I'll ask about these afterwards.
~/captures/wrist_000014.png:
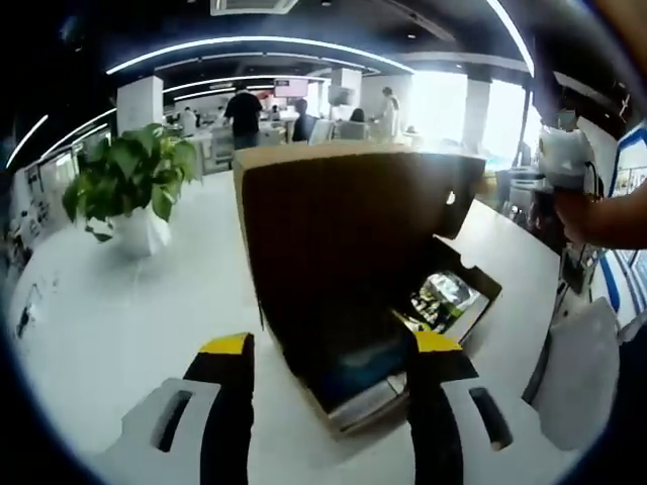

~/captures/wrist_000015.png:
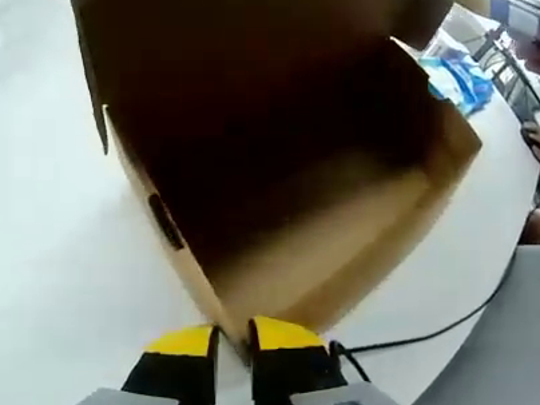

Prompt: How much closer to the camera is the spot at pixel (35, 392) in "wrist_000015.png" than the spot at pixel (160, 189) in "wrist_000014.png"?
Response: 0.17 m.

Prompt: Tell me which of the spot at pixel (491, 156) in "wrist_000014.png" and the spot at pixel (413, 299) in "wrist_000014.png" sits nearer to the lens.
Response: The spot at pixel (413, 299) in "wrist_000014.png".

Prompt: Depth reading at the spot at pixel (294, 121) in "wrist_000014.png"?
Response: 2.70 m.

